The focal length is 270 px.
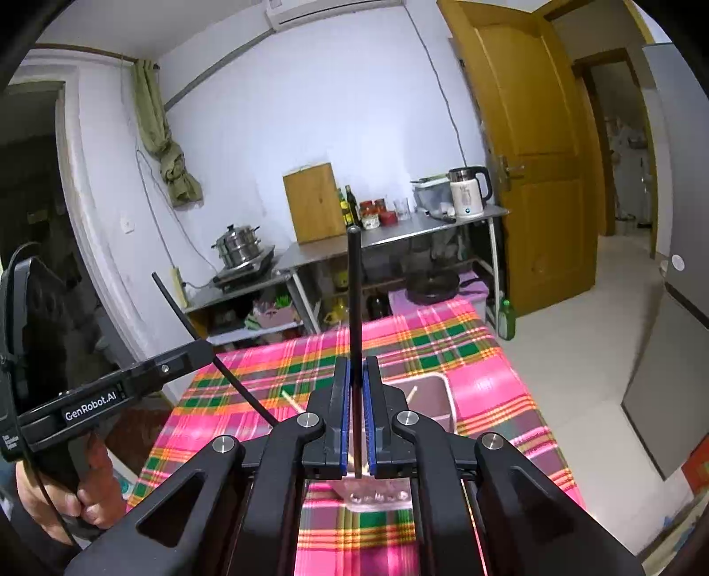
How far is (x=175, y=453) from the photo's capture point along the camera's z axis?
411 mm

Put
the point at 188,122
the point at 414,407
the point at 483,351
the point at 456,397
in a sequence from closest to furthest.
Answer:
the point at 414,407 → the point at 456,397 → the point at 483,351 → the point at 188,122

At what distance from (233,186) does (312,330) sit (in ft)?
3.473

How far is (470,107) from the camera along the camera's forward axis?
1283 mm

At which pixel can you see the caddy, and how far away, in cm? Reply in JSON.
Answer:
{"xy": [437, 399], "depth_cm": 28.2}

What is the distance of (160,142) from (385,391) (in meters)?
1.870

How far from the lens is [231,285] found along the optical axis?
1.364 metres

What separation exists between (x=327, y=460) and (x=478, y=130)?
73.89 inches

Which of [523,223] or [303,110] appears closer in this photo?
[523,223]

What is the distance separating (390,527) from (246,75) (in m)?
2.083

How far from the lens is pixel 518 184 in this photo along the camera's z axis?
3.776ft

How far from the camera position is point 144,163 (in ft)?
3.723

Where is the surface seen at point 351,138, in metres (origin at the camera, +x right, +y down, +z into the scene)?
(-0.009, -0.947, 1.424)

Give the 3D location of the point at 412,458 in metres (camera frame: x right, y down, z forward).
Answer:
(0.017, 0.046, 0.067)

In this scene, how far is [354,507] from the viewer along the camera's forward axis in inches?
10.74

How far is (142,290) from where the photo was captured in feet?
3.624

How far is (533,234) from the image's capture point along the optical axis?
1.268m

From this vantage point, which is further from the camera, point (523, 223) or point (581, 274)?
point (581, 274)
